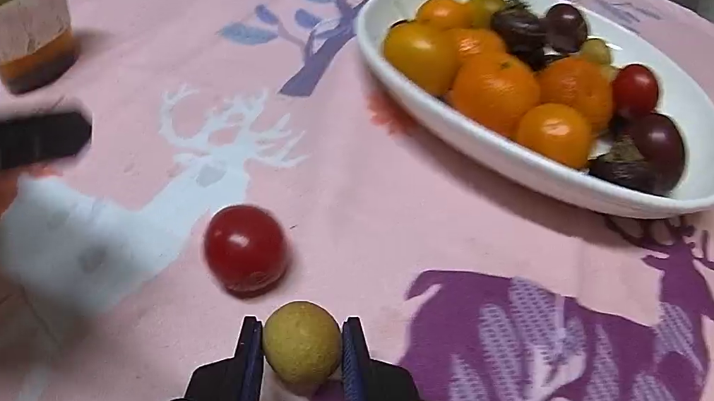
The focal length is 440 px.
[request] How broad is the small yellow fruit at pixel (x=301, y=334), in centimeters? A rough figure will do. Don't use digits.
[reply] Two centimetres
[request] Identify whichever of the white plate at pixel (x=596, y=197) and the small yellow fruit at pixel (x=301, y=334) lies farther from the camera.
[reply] The white plate
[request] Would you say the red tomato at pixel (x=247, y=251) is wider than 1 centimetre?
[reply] Yep
